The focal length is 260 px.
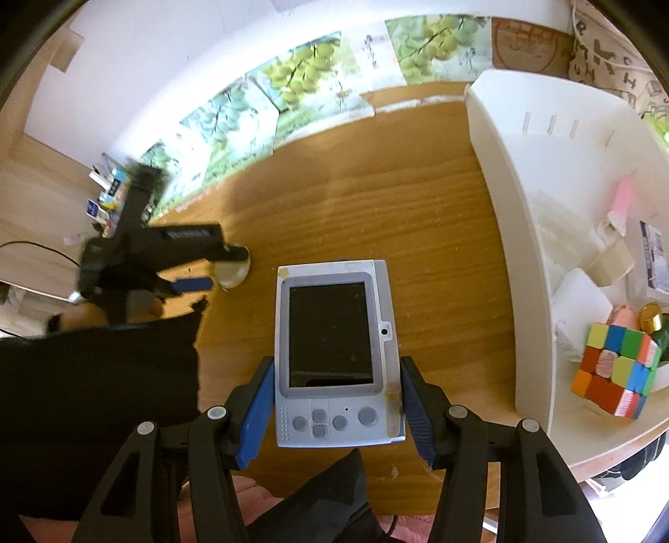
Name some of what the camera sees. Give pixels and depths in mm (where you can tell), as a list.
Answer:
- colour cube [615,372]
- dark sleeve [96,376]
- white storage bin [502,209]: 160 mm

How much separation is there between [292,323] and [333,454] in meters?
0.150

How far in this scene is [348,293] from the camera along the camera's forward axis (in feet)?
0.395

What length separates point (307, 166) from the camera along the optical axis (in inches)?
11.13

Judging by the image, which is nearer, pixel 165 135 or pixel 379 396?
pixel 379 396

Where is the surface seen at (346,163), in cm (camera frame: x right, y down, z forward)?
(0.9, -14.7, 26.2)

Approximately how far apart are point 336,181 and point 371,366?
0.219m

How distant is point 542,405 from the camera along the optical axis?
9.1 centimetres

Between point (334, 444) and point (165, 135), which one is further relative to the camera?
point (165, 135)

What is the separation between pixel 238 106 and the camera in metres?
0.312

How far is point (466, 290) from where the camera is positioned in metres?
0.189

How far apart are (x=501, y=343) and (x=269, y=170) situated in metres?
0.329

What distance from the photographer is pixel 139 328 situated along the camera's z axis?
0.147m

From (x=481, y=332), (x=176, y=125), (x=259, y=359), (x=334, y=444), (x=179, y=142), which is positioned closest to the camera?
(x=334, y=444)

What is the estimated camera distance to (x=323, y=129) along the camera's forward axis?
0.953ft

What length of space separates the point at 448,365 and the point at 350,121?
0.302 metres

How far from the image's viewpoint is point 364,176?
24.9 cm

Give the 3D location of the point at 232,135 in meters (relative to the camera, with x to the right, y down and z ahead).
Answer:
(-0.191, -0.286, 0.369)
